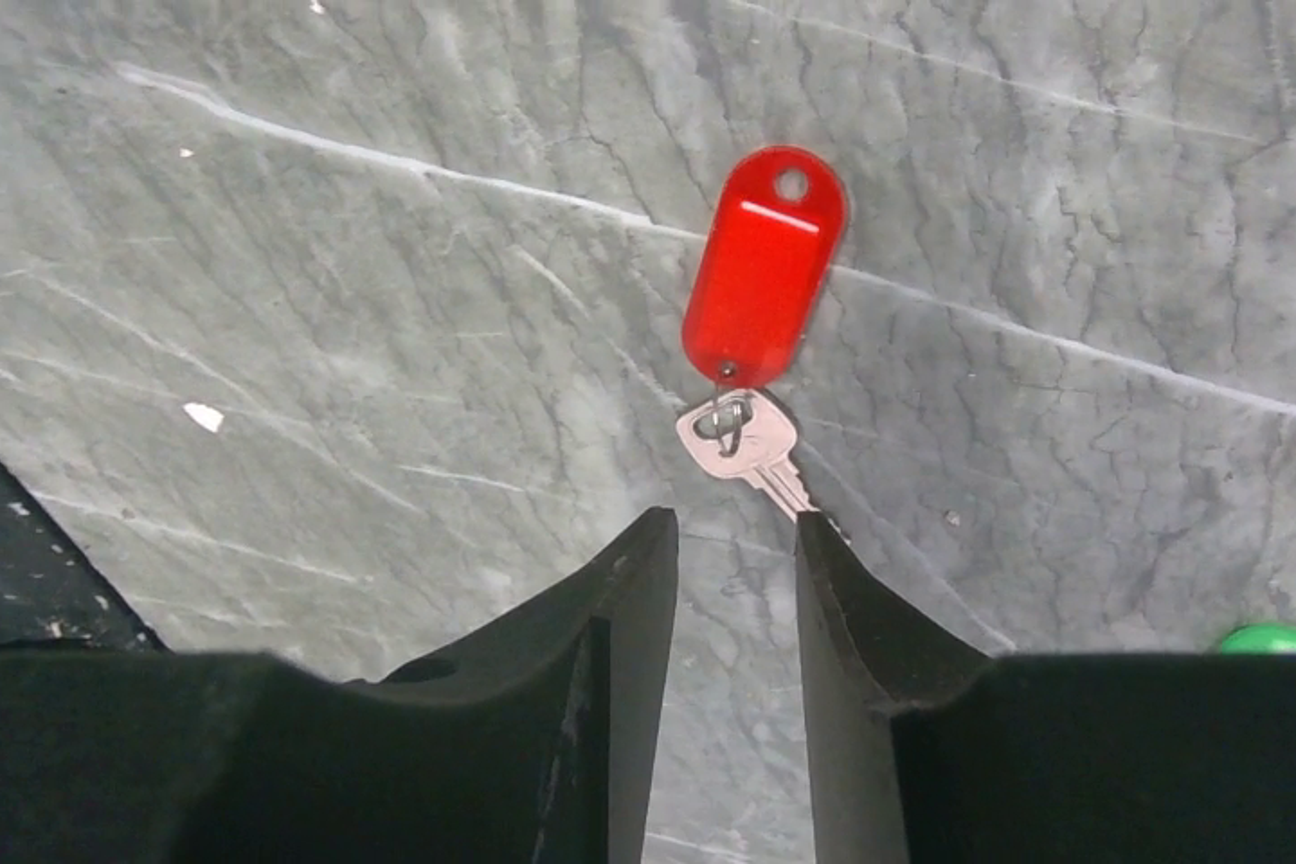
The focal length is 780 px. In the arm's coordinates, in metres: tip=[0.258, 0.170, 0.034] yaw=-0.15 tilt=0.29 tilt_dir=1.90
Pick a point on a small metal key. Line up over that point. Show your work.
Small metal key: pixel (744, 414)
Spot straight below the gripper: (751, 446)
Error right in the image ~ -0.001 m
Error up in the image ~ 0.008 m
Image right, in the arm's axes = (cos(yaw), sin(yaw)) = (cos(-0.15), sin(-0.15)) = (0.989, -0.149)
Image up, in the arm's axes = (-sin(yaw), cos(yaw)) = (0.149, 0.989)
Move = error right * image right + error up * image up = -0.001 * (0.989, -0.149) + 0.008 * (0.149, 0.989) = (0.000, 0.008) m
New position = tip + move = (0.258, 0.170) + (0.000, 0.008) = (0.258, 0.178) m
Distance to move = sqrt(0.000**2 + 0.008**2) = 0.008 m
Already lined up (within 0.02 m)? 0.008 < 0.02, so yes
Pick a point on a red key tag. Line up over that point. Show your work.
Red key tag: pixel (782, 207)
Spot straight below the gripper: (751, 446)
Error right in the image ~ 0.007 m
Error up in the image ~ 0.055 m
Image right, in the arm's axes = (cos(yaw), sin(yaw)) = (cos(-0.15), sin(-0.15)) = (0.989, -0.149)
Image up, in the arm's axes = (-sin(yaw), cos(yaw)) = (0.149, 0.989)
Move = error right * image right + error up * image up = 0.007 * (0.989, -0.149) + 0.055 * (0.149, 0.989) = (0.015, 0.053) m
New position = tip + move = (0.258, 0.170) + (0.015, 0.053) = (0.273, 0.223) m
Distance to move = sqrt(0.015**2 + 0.053**2) = 0.055 m
Already lined up (within 0.02 m)? 0.055 >= 0.02, so no
